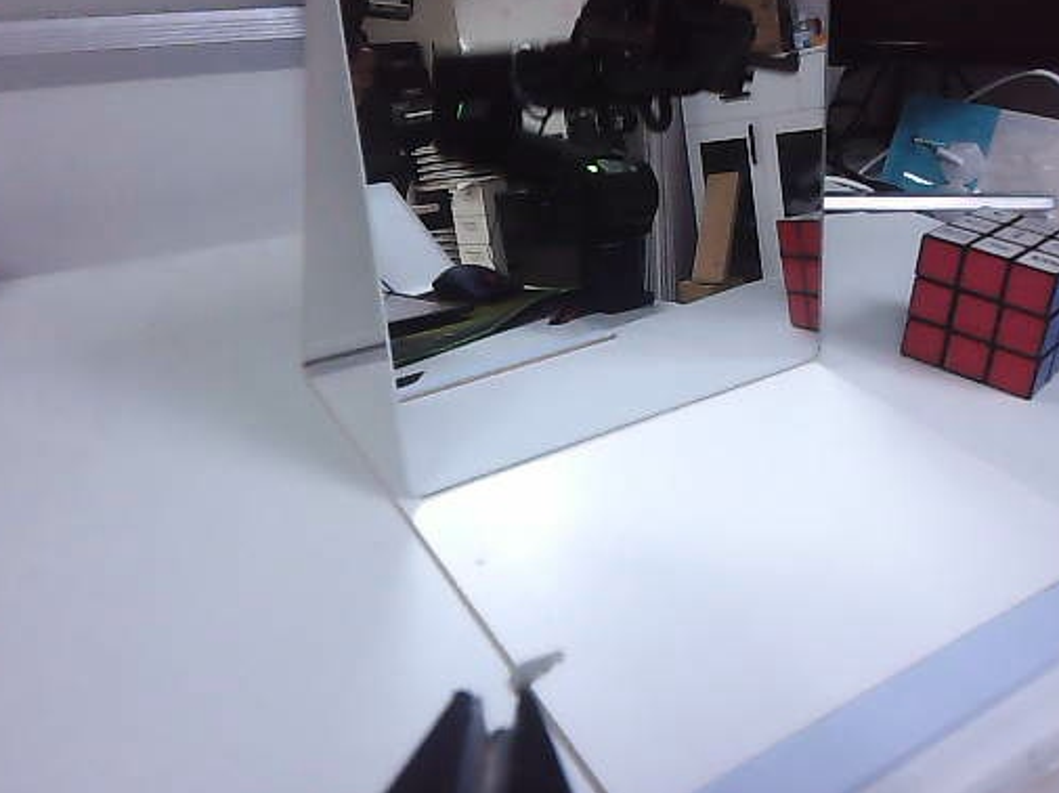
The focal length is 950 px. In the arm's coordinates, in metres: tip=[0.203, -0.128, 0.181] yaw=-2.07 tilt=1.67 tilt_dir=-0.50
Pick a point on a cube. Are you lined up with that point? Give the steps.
Cube: at (1005, 303)
Where the gripper would land if it went straight down: below the image
Gap right in the image ≈ 0.175 m
Gap up in the image ≈ 0.285 m
Image right, in the arm's axes = (cos(yaw), sin(yaw)) = (cos(-2.07), sin(-2.07)) = (-0.479, -0.878)
Image up, in the arm's axes = (-sin(yaw), cos(yaw)) = (0.878, -0.479)
Move = gap right · image right + gap up · image up = 0.175 · (-0.479, -0.878) + 0.285 · (0.878, -0.479) = (0.166, -0.290) m
Goal = tip + move = (0.203, -0.128) + (0.166, -0.290) = (0.369, -0.418) m
Length of the move = √(0.166² + (-0.290)²) = 0.334 m
Lined up (within 0.02 m)? 0.334 ≥ 0.02, so no
